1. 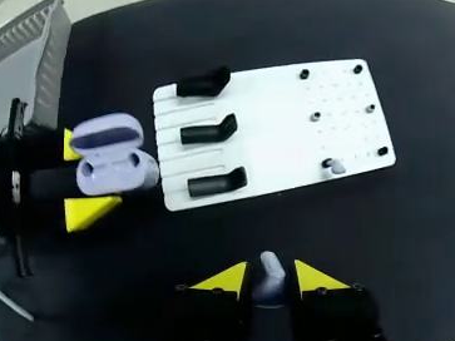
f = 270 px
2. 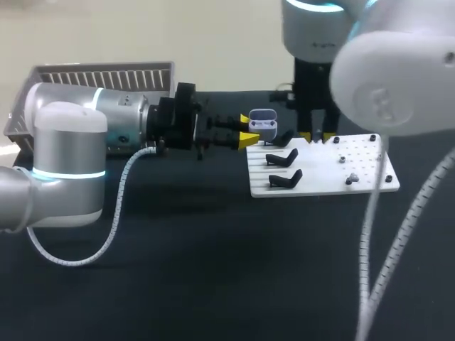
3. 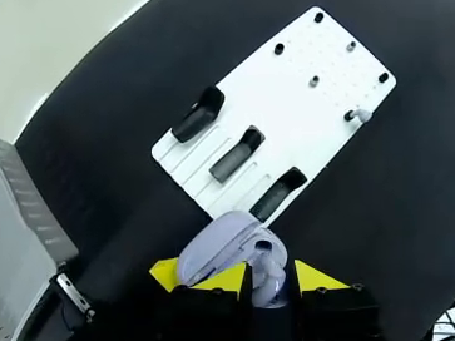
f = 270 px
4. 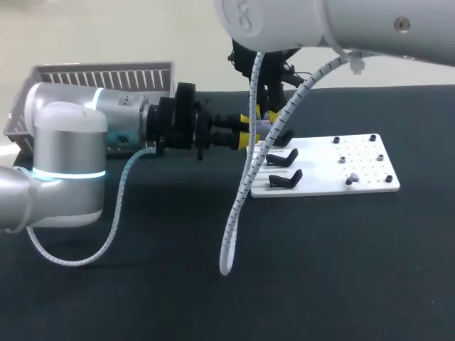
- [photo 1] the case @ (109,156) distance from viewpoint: 5.7 inches
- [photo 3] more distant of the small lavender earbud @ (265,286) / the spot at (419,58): the spot at (419,58)
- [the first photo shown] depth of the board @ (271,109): 12.6 inches
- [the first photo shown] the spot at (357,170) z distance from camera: 11.8 inches
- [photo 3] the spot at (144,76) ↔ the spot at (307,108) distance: 8.2 inches
